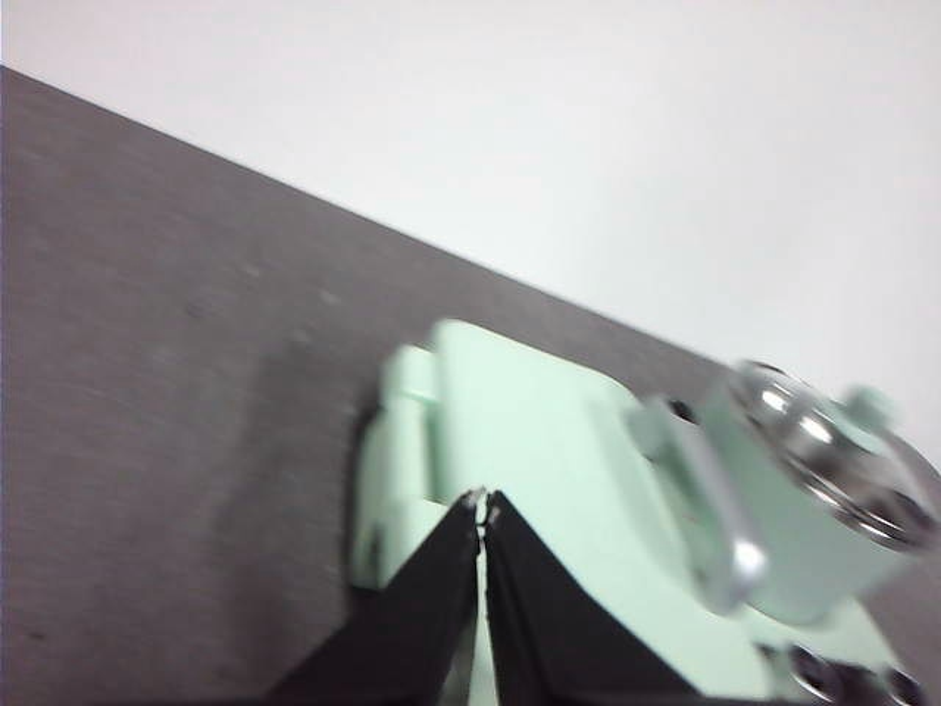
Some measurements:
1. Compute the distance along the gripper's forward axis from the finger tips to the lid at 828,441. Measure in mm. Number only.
278
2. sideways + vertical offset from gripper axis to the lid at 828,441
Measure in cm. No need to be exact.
right 22; down 13
